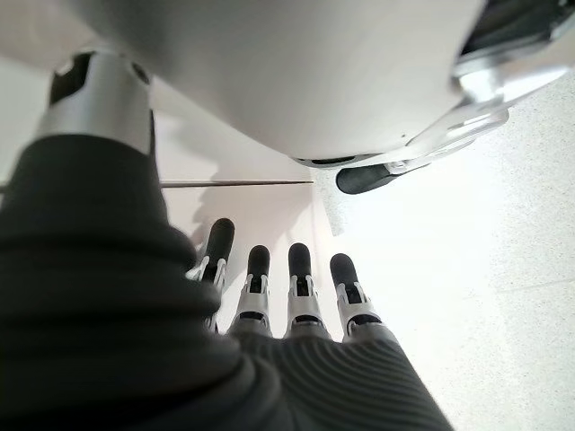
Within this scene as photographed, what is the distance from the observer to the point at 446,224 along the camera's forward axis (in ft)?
1.812

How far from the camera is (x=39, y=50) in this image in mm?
88

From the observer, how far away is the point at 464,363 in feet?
1.879

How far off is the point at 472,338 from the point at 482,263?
0.153m

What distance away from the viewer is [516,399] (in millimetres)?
556

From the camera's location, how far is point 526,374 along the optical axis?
1.793ft

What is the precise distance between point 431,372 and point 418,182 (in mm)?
390

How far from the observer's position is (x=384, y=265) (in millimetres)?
589

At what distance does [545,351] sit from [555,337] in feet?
0.108

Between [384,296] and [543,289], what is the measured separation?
270 mm

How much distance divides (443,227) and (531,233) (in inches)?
5.46

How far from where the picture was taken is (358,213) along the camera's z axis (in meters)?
0.589

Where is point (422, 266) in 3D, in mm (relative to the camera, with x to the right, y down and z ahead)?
(306, 134, 571)

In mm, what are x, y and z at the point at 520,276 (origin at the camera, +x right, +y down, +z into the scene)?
(461, 141, 531)

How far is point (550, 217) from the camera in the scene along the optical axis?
0.509 m

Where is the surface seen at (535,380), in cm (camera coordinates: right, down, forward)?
(50.3, 34.3, 54.4)

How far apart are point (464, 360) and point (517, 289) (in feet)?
0.567

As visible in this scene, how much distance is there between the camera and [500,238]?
0.532 meters
